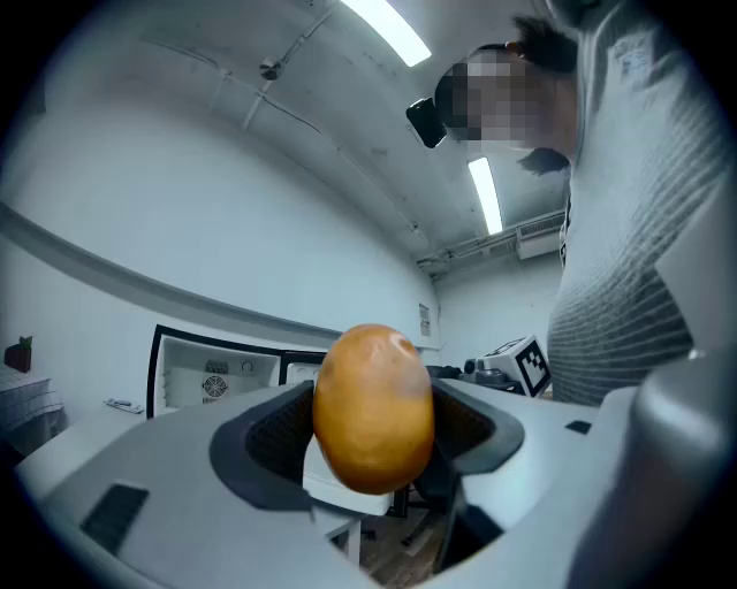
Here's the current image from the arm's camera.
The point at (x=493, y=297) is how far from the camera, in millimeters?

2770

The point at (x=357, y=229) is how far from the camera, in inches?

83.7

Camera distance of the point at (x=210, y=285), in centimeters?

87.1

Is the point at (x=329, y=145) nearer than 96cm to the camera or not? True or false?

False

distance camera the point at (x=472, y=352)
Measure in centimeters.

269.8

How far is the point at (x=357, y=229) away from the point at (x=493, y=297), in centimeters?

263.7

